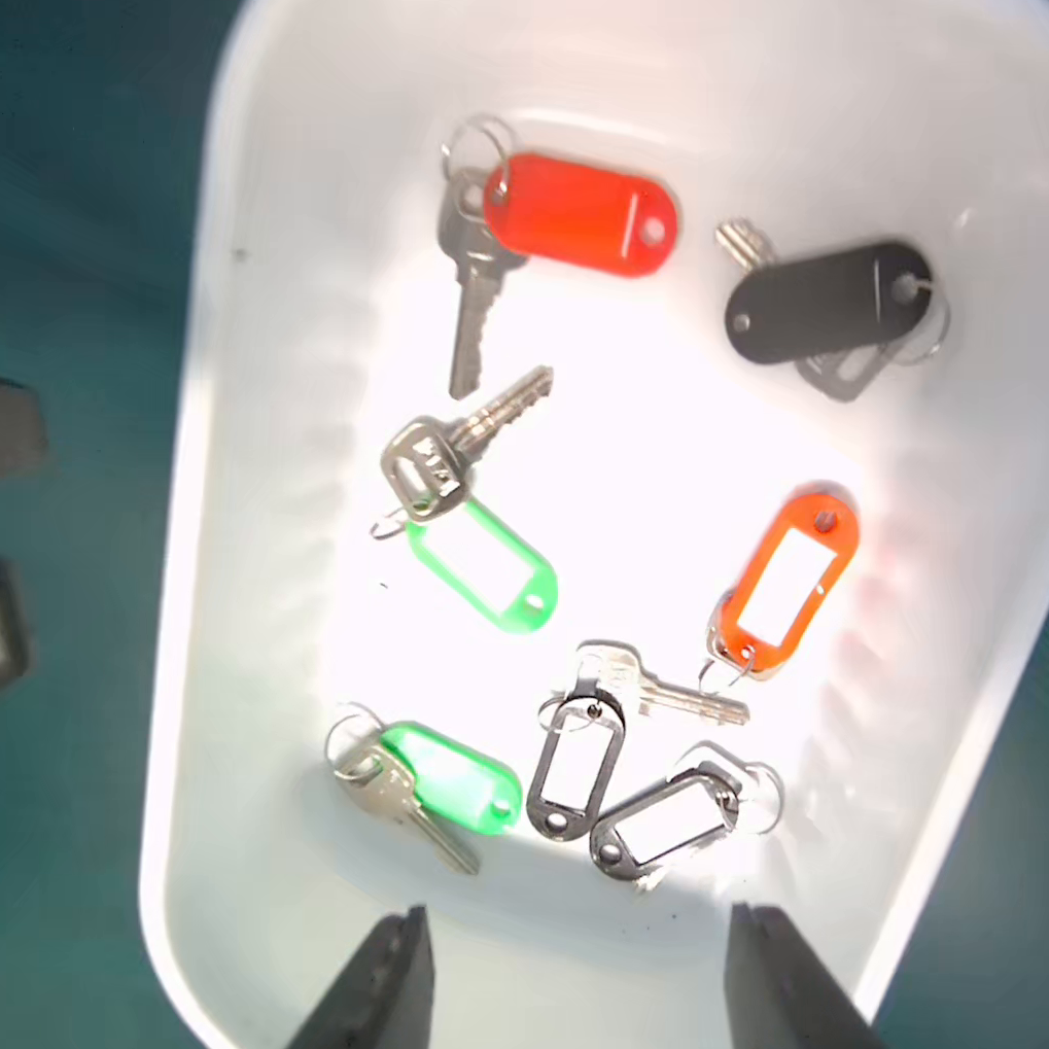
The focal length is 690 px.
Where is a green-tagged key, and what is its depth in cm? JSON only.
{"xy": [466, 789], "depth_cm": 21.2}
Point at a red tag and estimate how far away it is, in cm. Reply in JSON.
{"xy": [577, 213], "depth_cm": 17.1}
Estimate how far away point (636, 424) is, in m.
0.186
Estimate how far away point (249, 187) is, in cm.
12.8
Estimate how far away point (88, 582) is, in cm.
21.4
